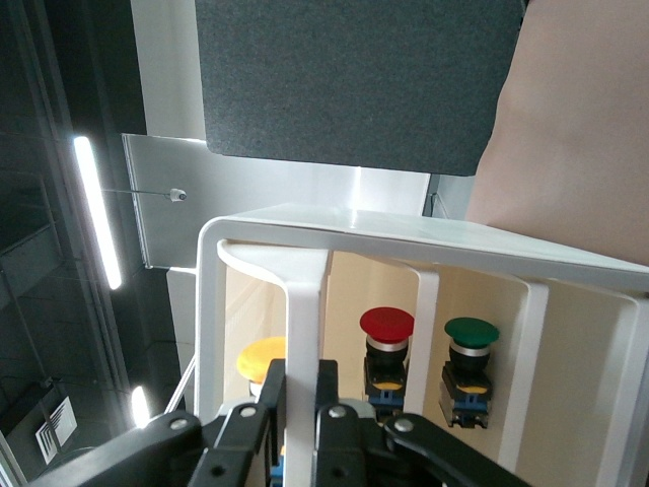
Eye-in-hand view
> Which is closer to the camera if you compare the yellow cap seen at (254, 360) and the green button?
Looks like the yellow cap.
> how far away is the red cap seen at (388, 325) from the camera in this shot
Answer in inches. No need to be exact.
Maybe 11in.
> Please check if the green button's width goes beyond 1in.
yep
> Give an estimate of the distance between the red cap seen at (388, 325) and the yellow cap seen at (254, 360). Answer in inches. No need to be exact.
Just about 4in.
